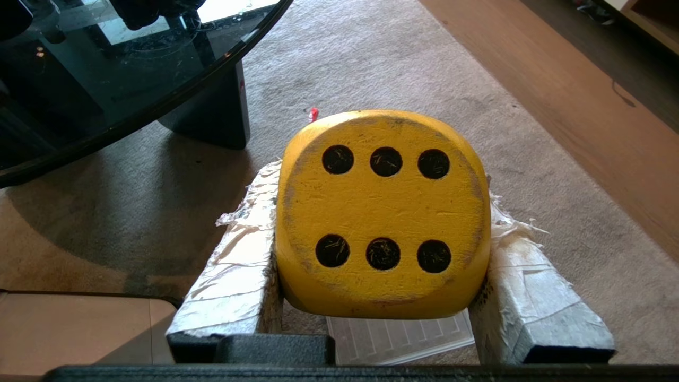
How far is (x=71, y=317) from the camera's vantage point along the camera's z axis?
420mm

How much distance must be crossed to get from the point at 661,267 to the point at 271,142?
92.0 centimetres

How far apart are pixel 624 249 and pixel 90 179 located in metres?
1.228

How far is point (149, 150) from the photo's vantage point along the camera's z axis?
837 mm

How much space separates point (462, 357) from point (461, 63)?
78.8 cm

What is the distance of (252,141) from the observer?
85.5cm

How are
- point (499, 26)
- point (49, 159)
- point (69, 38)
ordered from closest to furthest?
point (49, 159), point (69, 38), point (499, 26)

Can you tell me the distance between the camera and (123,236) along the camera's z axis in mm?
738

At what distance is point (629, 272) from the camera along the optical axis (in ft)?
2.352

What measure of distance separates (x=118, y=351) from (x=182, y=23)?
40.1 cm

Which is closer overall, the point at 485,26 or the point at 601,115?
the point at 601,115

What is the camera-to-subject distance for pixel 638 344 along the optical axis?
652 millimetres

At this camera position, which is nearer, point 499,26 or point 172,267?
point 172,267

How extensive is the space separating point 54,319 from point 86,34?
0.348m

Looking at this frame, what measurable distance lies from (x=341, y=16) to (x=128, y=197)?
2.667 feet

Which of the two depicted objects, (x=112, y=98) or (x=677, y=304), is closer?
(x=112, y=98)

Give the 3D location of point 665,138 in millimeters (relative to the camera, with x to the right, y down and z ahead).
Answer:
(860, -145, 883)

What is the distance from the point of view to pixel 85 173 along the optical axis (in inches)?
31.70

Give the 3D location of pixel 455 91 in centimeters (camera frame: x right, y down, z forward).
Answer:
(32.4, -28.4, 94.0)

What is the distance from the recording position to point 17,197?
0.774 metres

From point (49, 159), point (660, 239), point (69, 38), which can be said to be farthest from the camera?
point (660, 239)

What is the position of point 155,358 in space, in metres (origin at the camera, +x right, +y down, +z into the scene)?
(-0.221, 0.199, 0.407)

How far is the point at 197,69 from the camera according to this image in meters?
0.374
